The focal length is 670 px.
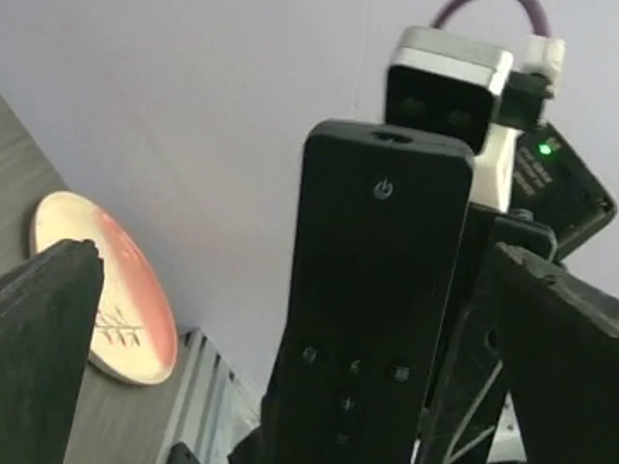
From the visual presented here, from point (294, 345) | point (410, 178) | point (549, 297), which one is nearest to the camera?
point (549, 297)

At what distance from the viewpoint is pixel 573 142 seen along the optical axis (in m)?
0.77

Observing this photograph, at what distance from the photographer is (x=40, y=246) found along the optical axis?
0.58m

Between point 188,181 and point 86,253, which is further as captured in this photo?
point 188,181

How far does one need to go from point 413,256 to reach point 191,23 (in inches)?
24.40

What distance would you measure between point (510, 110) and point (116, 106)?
56.7cm

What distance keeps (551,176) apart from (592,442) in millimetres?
222

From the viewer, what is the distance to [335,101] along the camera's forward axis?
0.74 metres

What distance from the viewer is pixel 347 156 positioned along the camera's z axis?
13.7 cm

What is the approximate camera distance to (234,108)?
73.5cm

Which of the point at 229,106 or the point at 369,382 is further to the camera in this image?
the point at 229,106

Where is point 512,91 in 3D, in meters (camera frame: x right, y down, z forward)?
(0.074, -0.051, 0.239)

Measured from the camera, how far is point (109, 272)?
0.68m

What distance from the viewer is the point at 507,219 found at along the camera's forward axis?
236 mm

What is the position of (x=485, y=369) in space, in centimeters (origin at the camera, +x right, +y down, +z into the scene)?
(5.7, 4.4, 22.0)

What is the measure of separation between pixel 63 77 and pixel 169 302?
0.945 ft

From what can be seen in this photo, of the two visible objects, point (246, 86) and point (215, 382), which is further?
point (215, 382)

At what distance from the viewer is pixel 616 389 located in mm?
92

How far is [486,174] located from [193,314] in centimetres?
61.0

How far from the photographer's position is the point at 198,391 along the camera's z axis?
742mm

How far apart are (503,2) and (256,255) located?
15.72 inches

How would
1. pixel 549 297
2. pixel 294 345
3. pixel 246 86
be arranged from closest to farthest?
pixel 549 297 → pixel 294 345 → pixel 246 86

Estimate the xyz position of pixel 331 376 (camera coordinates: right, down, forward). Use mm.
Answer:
(5, 34, 164)
